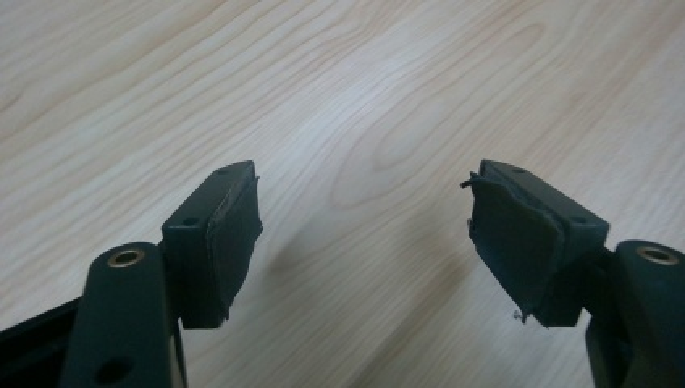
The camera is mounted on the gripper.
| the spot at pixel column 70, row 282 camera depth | 11.2 centimeters |
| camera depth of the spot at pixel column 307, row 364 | 10.1 centimeters |
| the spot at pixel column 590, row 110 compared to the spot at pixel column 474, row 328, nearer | the spot at pixel column 474, row 328 |
